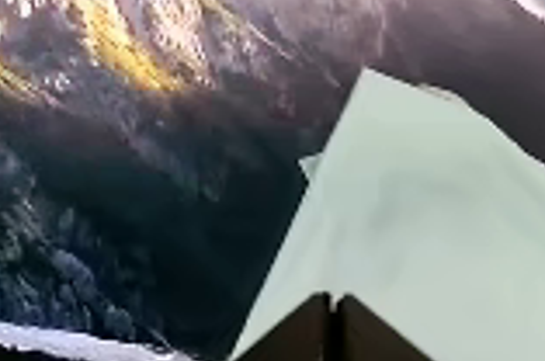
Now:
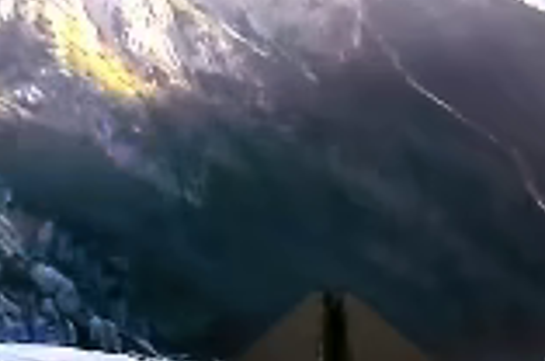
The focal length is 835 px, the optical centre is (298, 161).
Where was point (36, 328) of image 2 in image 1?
[53, 313]
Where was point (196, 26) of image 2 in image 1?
[223, 25]
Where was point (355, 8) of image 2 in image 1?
[380, 17]
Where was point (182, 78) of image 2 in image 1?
[207, 75]
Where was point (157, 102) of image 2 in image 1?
[182, 98]
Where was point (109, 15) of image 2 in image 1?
[139, 9]
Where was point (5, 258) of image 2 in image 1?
[26, 242]
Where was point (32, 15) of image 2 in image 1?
[64, 5]
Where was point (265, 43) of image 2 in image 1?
[290, 46]
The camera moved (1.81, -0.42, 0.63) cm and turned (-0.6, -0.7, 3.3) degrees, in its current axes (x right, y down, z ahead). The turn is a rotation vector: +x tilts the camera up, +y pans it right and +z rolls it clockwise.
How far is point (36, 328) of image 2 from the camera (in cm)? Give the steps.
Same point in image 1: (53, 313)
Lens distortion: small
With the camera's turn undone = (53, 313) rotated by (0.6, 0.7, -3.3) degrees = (73, 317)
Parallax in x = 73 − 36 = 37 px
Pixels from centre = 73 − 298 = -225 px
Depth = (focal length × move right − pixels from centre × move ahead) ÷ parallax = (835 × 1.81 − (-225) × 0.63) ÷ 37 = (1511.35 − (-141.75)) ÷ 37 = 1653.1 ÷ 37 = 44.7 cm
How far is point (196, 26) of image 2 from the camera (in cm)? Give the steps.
Same point in image 1: (223, 25)
Lens distortion: small
With the camera's turn undone = (223, 25) rotated by (0.6, 0.7, -3.3) degrees = (225, 20)
Parallax in x = 225 − 196 = 29 px
Pixels from centre = 225 − 298 = -73 px
Depth = (focal length × move right − pixels from centre × move ahead) ÷ parallax = (835 × 1.81 − (-73) × 0.63) ÷ 29 = (1511.35 − (-45.99)) ÷ 29 = 1557.34 ÷ 29 = 53.7 cm
